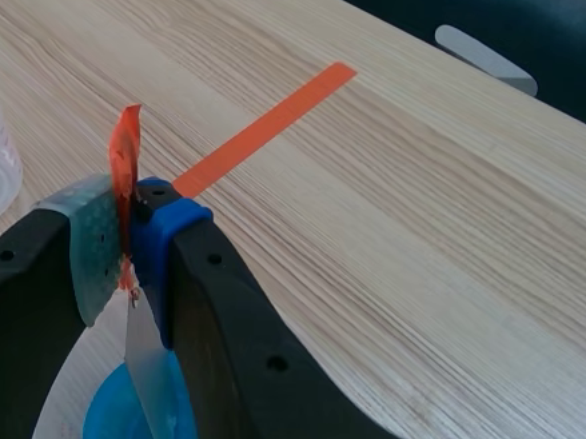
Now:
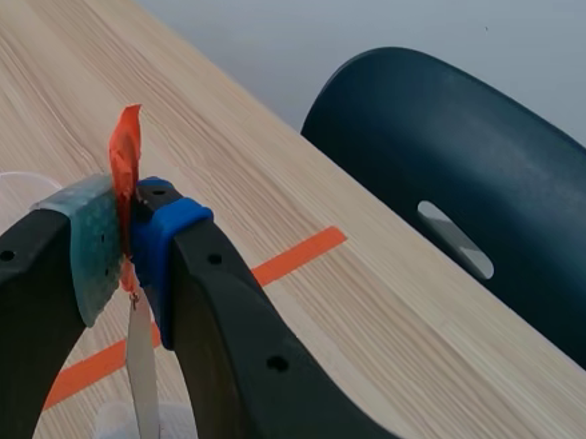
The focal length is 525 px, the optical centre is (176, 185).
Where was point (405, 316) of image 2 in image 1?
[443, 149]
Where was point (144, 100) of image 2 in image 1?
out of view
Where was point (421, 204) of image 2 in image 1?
[440, 29]
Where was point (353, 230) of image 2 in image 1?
[362, 63]
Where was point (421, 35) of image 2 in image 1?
out of view
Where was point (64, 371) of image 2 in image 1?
hidden
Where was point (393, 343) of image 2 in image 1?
[433, 182]
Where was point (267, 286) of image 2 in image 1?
[267, 143]
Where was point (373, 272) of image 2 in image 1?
[395, 106]
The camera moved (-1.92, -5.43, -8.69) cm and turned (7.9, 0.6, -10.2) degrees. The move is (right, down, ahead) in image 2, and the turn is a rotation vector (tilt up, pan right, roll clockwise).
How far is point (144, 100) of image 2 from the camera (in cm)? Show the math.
Same point in image 1: out of view, so can't triangulate
Depth by eye ≈ 62.1 cm
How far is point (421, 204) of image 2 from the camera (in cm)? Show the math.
Same point in image 1: (440, 29)
Lens distortion: small
With the camera's turn undone = (440, 29) rotated by (-7.9, -0.6, 10.2) degrees = (443, 152)
Parallax in y = 152 − 204 = -52 px
Pixels from centre = 152 − 185 = -33 px
Depth = (focal length × move down − pixels from centre × move ahead) ÷ parallax = (525 × (-5.43) − (-33) × (-8.69)) ÷ (-52) = (-2850.75 − 286.77) ÷ (-52) = -3137.52 ÷ (-52) = 60.3 cm
